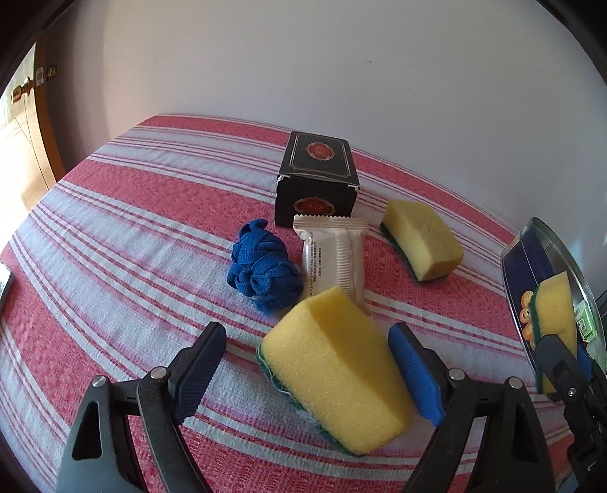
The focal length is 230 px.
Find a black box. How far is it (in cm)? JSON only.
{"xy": [317, 173], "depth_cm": 14.5}
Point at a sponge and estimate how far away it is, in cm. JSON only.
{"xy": [325, 355], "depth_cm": 8.3}
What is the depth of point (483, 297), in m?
0.176
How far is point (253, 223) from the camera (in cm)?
13.9
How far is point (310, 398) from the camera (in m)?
0.082
